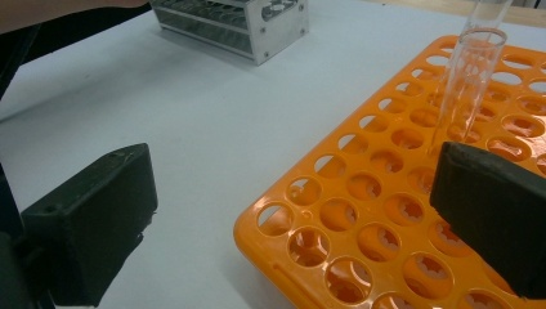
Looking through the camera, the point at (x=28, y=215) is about 5.3 centimeters away.
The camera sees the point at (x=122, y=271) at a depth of 19.0 centimeters.
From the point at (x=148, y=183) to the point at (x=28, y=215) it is 3.1 centimeters.
